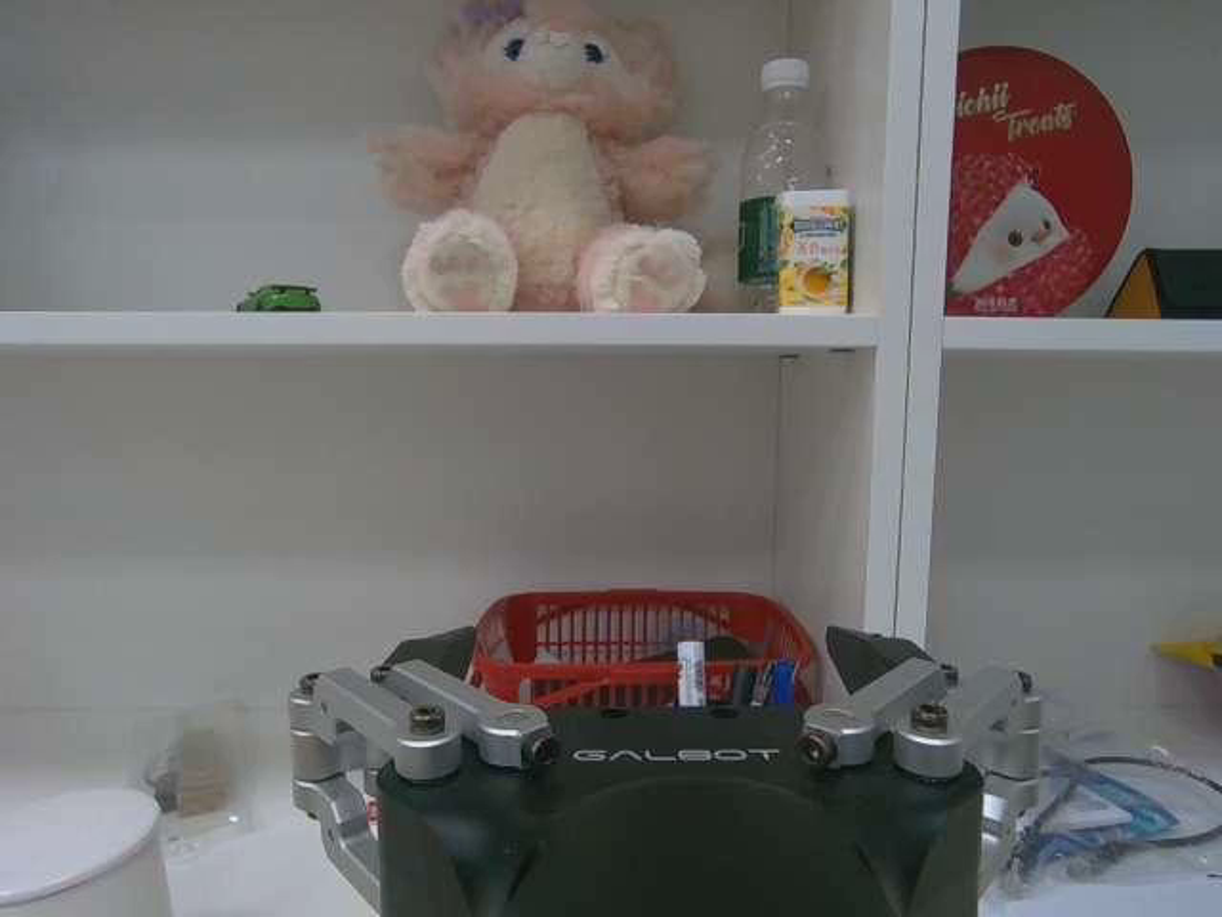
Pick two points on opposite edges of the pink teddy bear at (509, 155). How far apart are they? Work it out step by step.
Real size ≈ 24.0 cm
Endpoints: (377, 154), (707, 157)
Size in the image = √((707 - 377)² + (157 - 154)²) = 330 px
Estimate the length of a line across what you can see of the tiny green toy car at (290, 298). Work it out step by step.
Real size ≈ 4.7 cm
Endpoints: (247, 298), (317, 298)
Size in the image = 317 - 247 = 70 px
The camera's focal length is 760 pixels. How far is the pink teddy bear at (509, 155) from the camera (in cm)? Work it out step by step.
Distance from the camera = focal length · real size / size in the image = 760 · 24.0 / 330 = 55.3 cm
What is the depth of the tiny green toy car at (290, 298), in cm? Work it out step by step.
Distance from the camera = focal length · real size / size in the image = 760 · 4.7 / 70 = 51.0 cm
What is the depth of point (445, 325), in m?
0.43
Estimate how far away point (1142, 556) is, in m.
0.70
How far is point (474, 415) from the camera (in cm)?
67.4
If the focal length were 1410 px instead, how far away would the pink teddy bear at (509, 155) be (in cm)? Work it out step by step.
Distance from the camera = focal length · real size / size in the image = 1410 · 24.0 / 330 = 102.5 cm
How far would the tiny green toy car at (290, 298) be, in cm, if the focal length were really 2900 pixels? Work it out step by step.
Distance from the camera = focal length · real size / size in the image = 2900 · 4.7 / 70 = 194.7 cm
